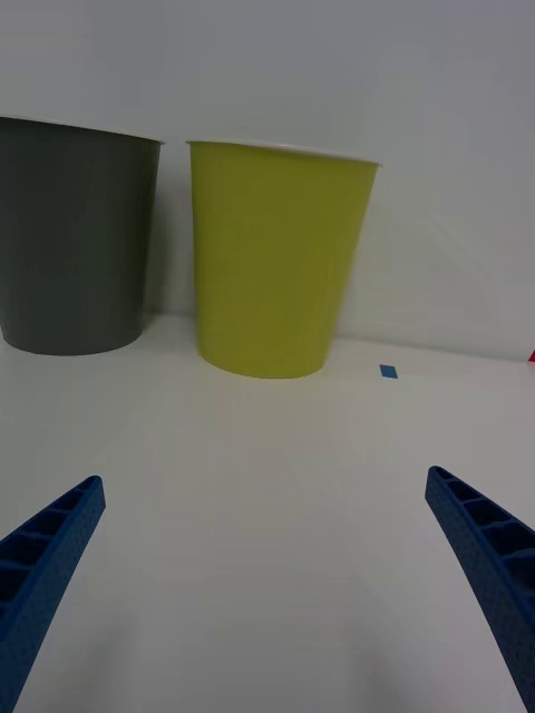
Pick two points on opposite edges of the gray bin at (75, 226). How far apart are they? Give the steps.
Real size ≈ 22.6 cm
Edges: (57, 353), (80, 128)
Size in pixels = √((80 - 57)² + (353 - 128)²) = 226 px
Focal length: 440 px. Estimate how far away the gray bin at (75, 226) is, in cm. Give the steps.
Depth = focal length · real size / size in pixels = 440 · 22.6 / 226 = 44.0 cm
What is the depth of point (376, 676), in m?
0.20
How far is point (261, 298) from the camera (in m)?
0.44
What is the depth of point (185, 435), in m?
0.36
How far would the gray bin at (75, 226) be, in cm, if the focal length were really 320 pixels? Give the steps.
Depth = focal length · real size / size in pixels = 320 · 22.6 / 226 = 32.0 cm
